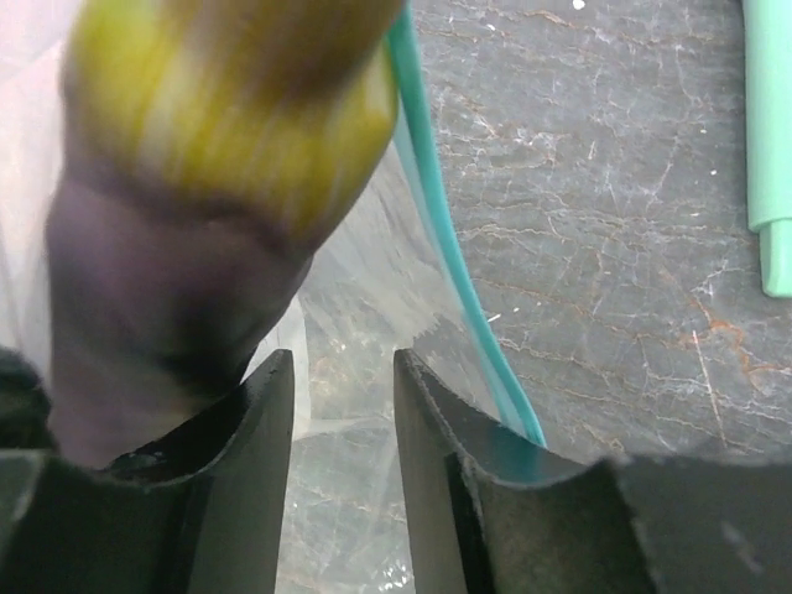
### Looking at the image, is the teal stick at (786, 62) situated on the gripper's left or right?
right

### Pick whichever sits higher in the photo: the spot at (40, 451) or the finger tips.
the finger tips

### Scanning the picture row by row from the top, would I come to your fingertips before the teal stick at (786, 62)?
no

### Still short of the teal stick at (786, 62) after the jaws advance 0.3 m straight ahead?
no

